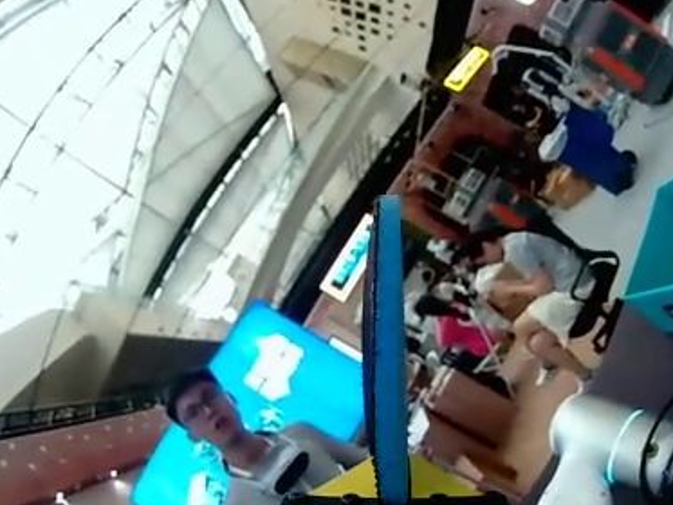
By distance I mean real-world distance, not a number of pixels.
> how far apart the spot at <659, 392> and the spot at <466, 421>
2.58 m.
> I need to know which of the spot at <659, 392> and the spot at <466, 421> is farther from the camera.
The spot at <466, 421>.
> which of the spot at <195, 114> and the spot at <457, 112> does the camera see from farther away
The spot at <457, 112>.
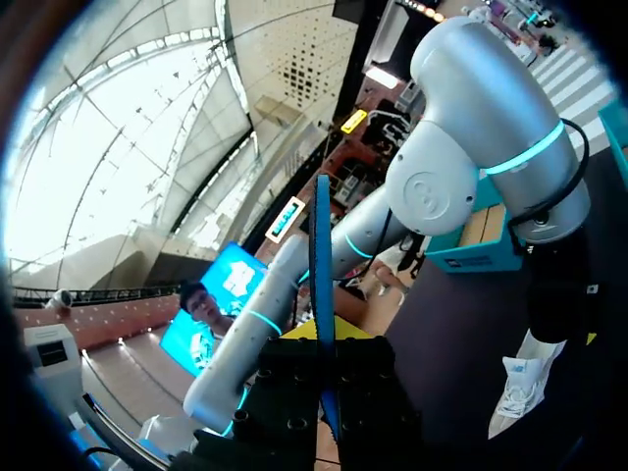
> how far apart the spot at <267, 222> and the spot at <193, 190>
2.86 m.
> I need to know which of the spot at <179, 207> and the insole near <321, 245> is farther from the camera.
The spot at <179, 207>.
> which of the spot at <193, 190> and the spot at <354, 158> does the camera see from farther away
The spot at <354, 158>.
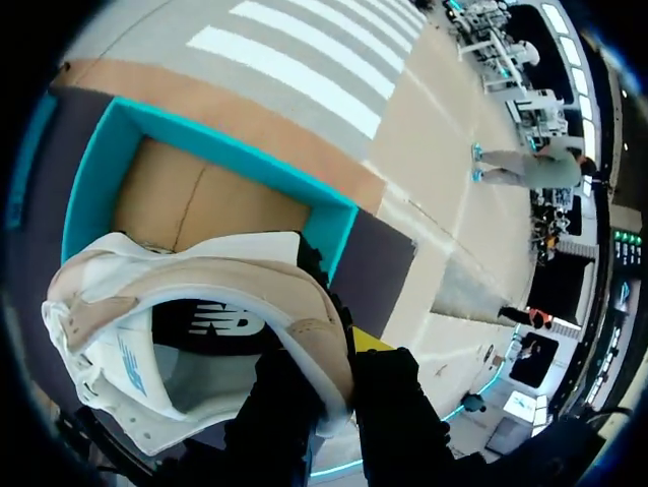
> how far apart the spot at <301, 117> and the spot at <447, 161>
1.49 m.
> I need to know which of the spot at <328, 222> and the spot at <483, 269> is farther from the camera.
The spot at <483, 269>.
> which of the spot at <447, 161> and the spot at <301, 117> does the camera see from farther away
The spot at <447, 161>.
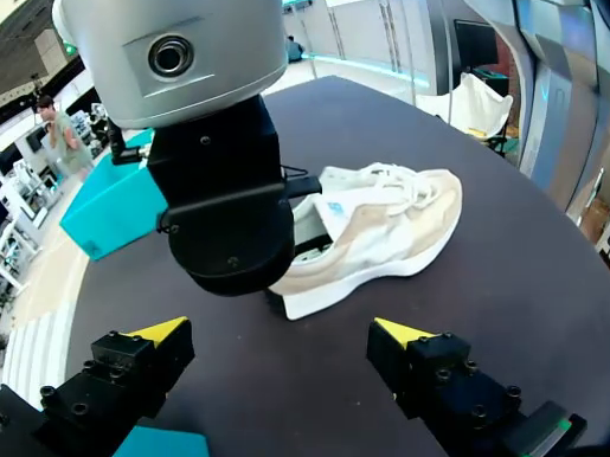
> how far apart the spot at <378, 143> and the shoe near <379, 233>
0.33 m.
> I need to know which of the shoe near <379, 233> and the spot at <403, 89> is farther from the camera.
The spot at <403, 89>.
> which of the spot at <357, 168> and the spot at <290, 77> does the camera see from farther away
The spot at <290, 77>.
